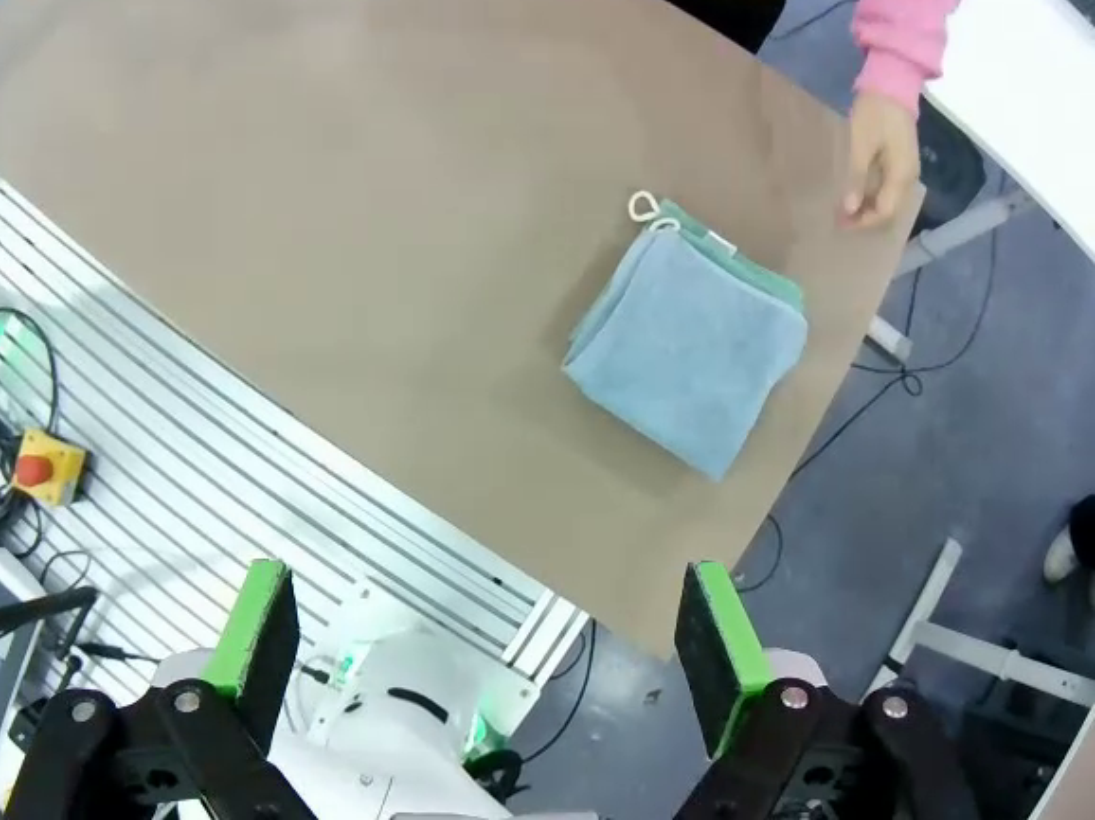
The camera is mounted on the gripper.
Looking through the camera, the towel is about 59 cm away.
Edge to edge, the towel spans 17 cm.
